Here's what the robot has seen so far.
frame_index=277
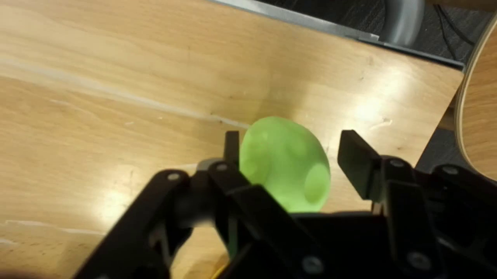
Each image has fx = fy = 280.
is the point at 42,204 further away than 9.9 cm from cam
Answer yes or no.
yes
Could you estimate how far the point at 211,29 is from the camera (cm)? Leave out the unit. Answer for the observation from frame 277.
17.5
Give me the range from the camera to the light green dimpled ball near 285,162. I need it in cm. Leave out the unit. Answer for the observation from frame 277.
14.8
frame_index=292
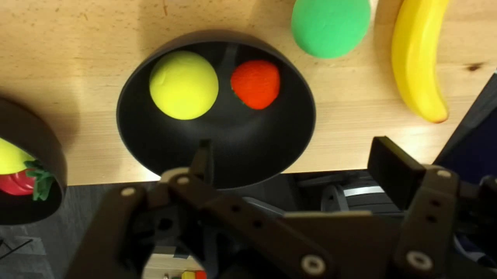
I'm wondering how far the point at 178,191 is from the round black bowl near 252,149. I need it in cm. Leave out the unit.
21.3
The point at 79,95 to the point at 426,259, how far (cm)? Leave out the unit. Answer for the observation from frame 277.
20.4
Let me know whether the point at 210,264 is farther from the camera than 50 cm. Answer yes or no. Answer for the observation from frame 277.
no
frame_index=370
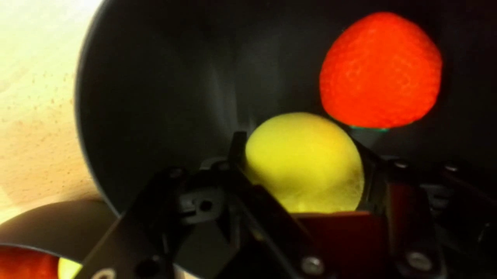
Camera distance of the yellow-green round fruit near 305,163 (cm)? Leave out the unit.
12.2
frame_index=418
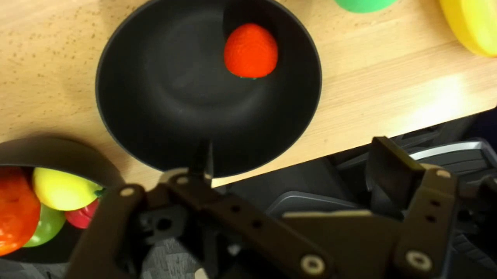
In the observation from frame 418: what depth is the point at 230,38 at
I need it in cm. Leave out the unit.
22.7
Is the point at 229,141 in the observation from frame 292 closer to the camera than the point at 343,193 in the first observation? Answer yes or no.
no
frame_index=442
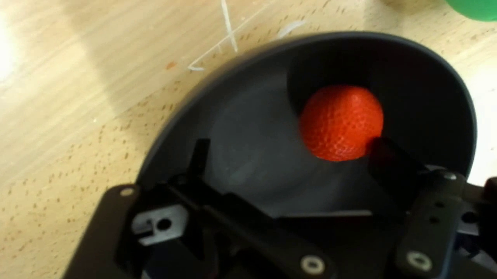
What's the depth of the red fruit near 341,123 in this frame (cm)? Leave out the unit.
15.1
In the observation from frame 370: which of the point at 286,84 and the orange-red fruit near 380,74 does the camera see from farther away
point at 286,84
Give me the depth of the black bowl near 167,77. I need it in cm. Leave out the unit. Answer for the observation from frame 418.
26.8
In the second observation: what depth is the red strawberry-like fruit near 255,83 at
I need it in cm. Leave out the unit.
25.2
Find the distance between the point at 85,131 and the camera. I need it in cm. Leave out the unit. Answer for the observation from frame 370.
11.6
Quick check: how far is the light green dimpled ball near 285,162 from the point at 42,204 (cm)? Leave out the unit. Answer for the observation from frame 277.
19.6
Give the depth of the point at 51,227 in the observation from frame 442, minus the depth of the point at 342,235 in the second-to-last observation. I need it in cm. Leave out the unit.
10.3
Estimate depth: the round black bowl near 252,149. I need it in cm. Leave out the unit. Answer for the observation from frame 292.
31.8
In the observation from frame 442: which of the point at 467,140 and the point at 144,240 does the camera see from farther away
point at 467,140
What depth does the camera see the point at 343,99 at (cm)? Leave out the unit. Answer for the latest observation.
15.2
